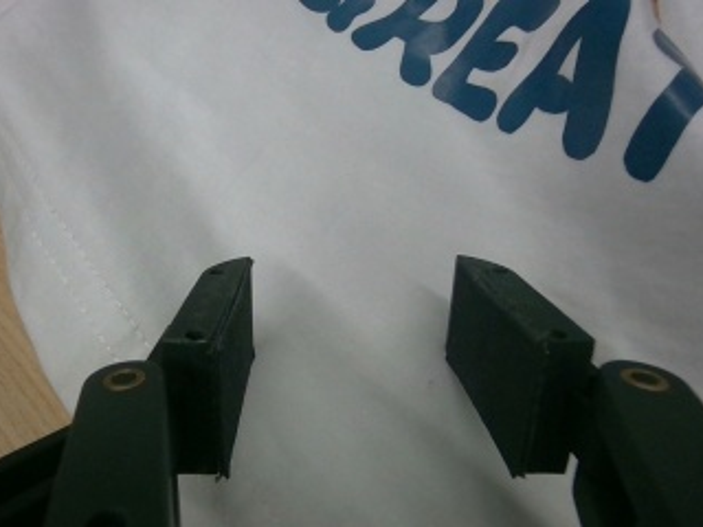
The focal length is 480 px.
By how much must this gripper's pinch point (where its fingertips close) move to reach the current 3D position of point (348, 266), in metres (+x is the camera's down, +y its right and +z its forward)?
(-0.006, 0.000, 0.002)

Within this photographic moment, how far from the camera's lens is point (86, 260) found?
10.9cm

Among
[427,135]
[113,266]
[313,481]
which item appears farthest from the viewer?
[427,135]

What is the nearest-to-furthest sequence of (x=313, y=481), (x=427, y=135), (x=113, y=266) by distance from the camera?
(x=313, y=481) < (x=113, y=266) < (x=427, y=135)

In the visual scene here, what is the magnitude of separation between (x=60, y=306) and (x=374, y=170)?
0.09m

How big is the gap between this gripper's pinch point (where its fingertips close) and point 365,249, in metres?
0.01

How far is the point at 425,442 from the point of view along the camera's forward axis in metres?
0.09

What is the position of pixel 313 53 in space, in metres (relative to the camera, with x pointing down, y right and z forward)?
(-0.071, -0.013, 0.161)

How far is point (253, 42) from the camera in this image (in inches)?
6.41

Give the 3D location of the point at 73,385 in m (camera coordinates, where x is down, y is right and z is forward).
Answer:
(0.028, -0.064, 0.104)

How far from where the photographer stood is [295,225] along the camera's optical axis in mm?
122

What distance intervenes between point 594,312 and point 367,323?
4.9 centimetres

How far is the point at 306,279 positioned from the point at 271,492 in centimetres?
4.6

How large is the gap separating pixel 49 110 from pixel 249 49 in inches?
2.72

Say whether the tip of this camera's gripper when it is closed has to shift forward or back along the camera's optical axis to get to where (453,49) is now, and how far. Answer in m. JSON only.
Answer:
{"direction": "forward", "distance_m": 0.043}

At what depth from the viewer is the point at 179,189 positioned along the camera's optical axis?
0.412ft

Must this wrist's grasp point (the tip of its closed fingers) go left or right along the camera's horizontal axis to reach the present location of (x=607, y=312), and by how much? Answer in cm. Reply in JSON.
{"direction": "right", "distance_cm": 5.6}

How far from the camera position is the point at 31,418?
102 mm

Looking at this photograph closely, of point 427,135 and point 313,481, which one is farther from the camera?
point 427,135

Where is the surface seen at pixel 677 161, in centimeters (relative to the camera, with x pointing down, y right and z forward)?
(-2.4, 7.7, 11.9)

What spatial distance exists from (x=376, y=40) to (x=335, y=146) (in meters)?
0.05

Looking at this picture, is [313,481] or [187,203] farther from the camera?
[187,203]

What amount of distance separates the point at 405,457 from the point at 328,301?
0.04m

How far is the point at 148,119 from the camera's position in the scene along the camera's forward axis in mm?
142

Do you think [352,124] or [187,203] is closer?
[187,203]

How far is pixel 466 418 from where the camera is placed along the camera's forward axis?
9.4 centimetres

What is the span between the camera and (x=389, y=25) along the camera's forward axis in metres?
0.16
